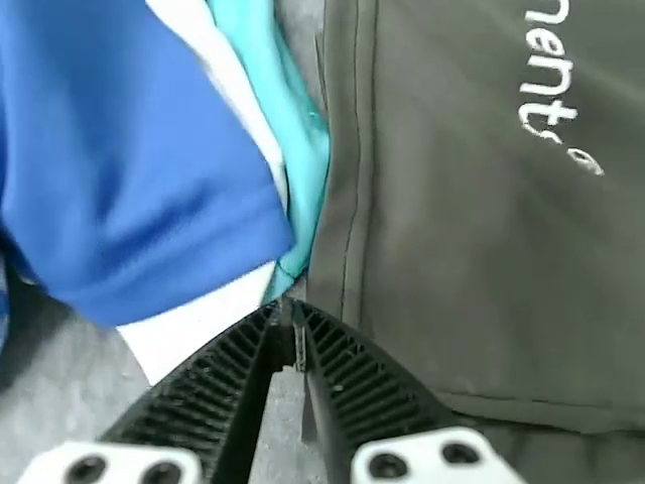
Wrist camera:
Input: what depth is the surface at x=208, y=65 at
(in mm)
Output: 128 mm
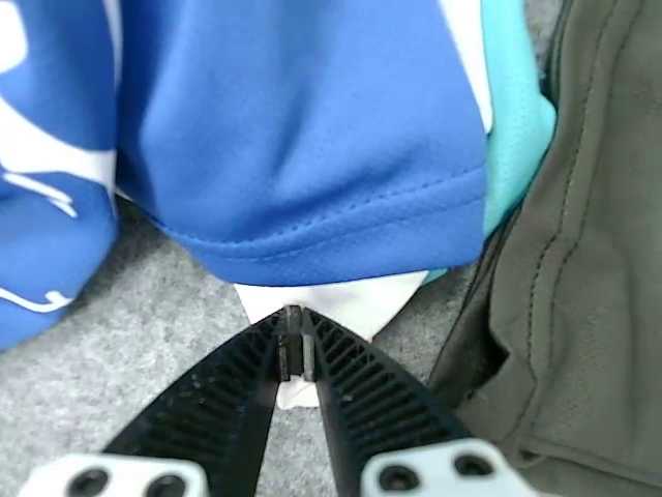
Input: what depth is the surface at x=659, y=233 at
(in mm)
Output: 118 mm
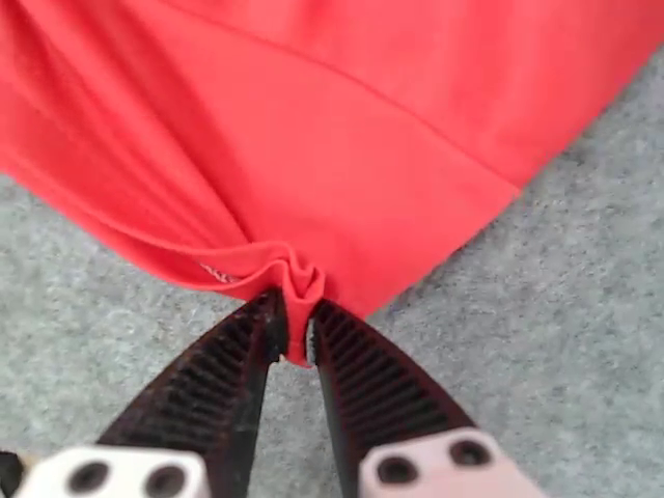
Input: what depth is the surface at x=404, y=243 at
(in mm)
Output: 142 mm
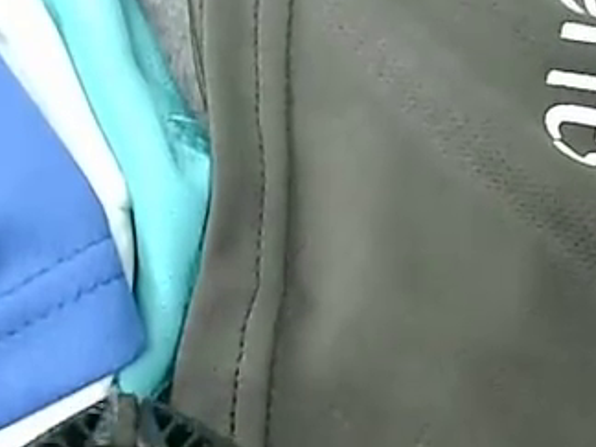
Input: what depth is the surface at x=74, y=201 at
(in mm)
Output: 118 mm
